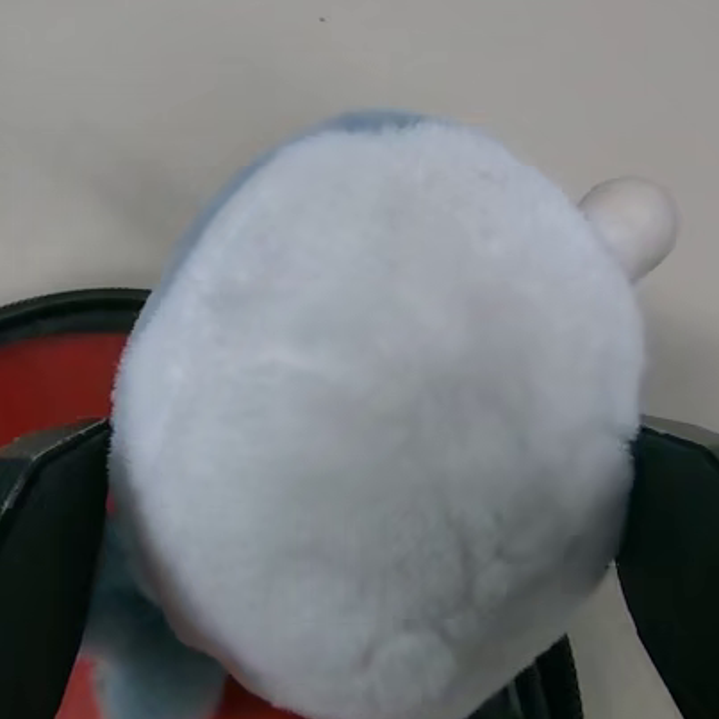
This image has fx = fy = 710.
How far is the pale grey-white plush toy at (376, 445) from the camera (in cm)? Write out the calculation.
Actual size ≈ 6.3 cm
Edges: (114, 399), (628, 490)
Size in the image = √((628 - 114)² + (490 - 399)²) = 522 px
Depth = focal length × actual size / size in the image = 710 × 6.3 / 522 = 8.6 cm
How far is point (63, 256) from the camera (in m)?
0.184
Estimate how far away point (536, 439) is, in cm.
8.2
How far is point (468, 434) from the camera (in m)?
0.080
